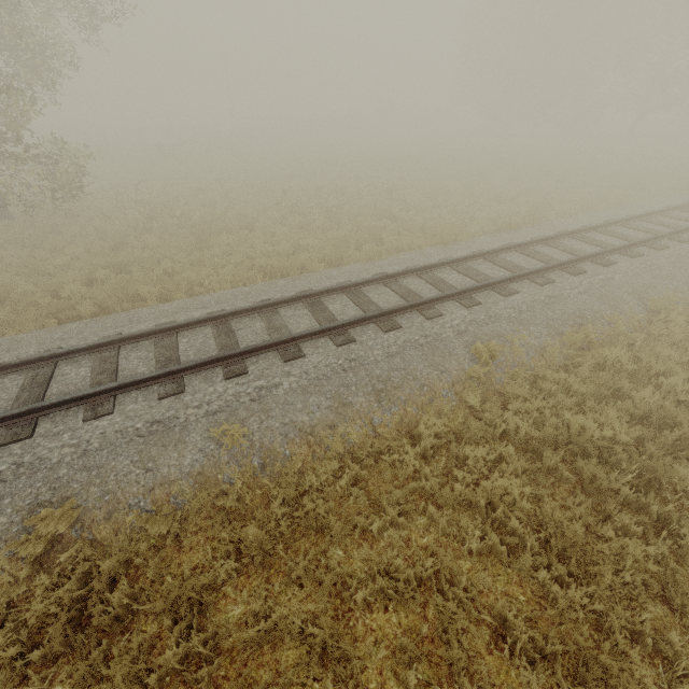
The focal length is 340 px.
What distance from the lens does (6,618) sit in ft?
12.7

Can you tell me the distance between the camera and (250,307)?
7.69 metres

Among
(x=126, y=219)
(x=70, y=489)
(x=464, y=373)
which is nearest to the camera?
(x=70, y=489)

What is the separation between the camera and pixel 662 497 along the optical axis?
16.0 feet

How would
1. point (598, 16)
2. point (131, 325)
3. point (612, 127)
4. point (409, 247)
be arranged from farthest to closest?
point (612, 127), point (598, 16), point (409, 247), point (131, 325)

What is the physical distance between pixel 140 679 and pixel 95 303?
924 centimetres

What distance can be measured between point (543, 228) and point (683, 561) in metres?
11.2

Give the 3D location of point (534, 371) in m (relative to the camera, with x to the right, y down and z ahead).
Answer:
(3.67, 0.53, 6.65)

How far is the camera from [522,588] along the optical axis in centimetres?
405

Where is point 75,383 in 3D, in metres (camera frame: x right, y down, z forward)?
(-4.76, 0.70, 6.11)

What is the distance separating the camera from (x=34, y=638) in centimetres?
379

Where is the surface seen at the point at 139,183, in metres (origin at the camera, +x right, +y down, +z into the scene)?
(-12.17, -9.55, 20.44)

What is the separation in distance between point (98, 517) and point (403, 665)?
403cm

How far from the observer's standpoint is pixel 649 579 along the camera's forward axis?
3861 millimetres

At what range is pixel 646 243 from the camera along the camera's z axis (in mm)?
10492

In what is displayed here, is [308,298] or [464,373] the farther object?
[308,298]

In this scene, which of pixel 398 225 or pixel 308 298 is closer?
pixel 308 298

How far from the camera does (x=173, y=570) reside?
4301 mm

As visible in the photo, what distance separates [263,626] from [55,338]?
7.51 m

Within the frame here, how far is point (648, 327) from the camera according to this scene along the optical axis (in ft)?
25.8

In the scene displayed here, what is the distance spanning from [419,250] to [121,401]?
9.40 metres

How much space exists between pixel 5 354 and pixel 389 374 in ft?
25.2

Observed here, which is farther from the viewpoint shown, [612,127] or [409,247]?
[612,127]
